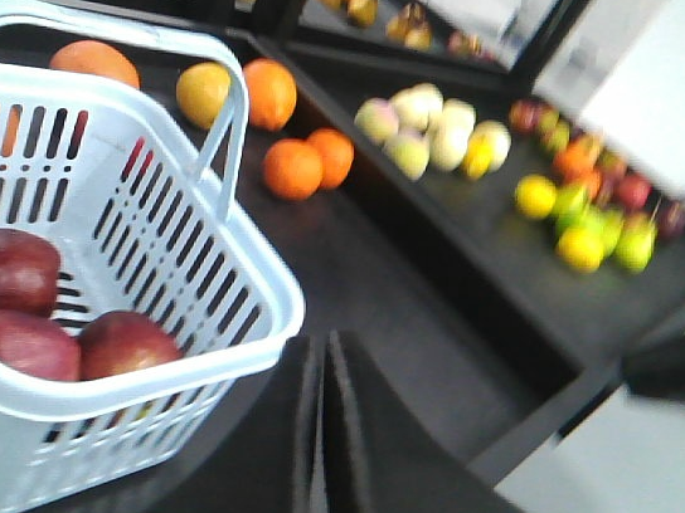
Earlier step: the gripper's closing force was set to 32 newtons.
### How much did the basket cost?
I can't tell the basket's price from a photo.

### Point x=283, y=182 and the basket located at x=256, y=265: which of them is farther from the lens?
point x=283, y=182

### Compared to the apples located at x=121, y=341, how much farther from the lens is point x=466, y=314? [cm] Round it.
37 cm

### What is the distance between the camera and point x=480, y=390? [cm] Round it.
69 cm

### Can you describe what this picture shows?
A pale plastic basket holding dark red fruit sits on a dark display surface, with oranges nearby and more colourful fruit blurred in the background.

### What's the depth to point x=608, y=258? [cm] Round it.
123 cm

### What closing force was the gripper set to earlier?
It was set to 32 newtons.

